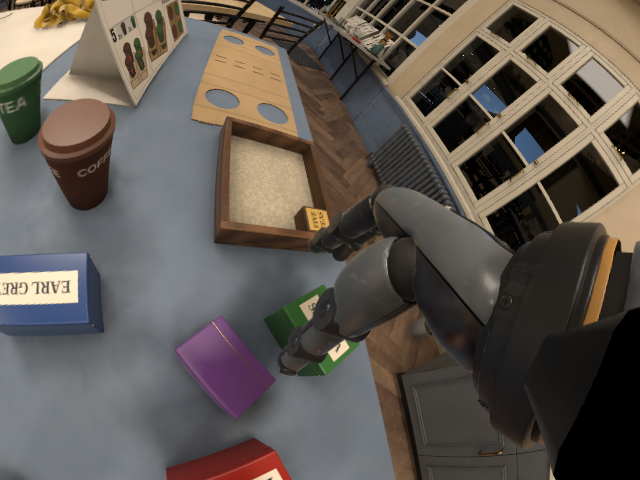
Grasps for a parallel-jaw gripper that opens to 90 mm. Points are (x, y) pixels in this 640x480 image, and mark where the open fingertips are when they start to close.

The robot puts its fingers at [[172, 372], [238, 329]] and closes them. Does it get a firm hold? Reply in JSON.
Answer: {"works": true}

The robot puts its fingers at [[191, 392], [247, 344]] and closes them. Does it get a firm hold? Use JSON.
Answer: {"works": true}

